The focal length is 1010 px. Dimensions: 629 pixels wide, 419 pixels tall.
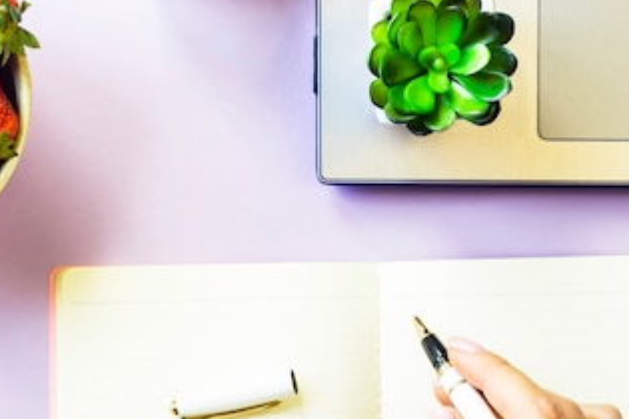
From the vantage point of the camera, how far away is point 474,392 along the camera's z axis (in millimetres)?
546

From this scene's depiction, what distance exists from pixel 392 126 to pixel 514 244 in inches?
4.4

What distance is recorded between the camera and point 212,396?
0.60 m

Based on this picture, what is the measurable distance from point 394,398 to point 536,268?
0.38 ft

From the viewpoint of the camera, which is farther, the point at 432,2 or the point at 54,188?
the point at 54,188

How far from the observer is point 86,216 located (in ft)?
2.00

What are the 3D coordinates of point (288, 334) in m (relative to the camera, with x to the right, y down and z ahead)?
(-0.02, 0.07, 0.61)

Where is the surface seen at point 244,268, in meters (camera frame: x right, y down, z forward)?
(-0.04, 0.04, 0.61)

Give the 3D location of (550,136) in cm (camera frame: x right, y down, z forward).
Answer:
(13, -4, 58)

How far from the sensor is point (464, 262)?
611 millimetres

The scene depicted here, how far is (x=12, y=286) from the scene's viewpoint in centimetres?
61

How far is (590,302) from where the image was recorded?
0.62m

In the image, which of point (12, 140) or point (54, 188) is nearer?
point (12, 140)

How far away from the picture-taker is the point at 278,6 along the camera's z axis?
1.99ft

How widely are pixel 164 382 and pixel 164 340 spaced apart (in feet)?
0.08

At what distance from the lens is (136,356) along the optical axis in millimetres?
606

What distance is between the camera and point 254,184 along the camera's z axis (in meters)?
0.61

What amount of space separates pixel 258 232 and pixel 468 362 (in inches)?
5.8

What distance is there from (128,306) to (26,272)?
0.07 metres

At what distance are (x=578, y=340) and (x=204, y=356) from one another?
0.73 ft

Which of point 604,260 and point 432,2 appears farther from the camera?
point 604,260
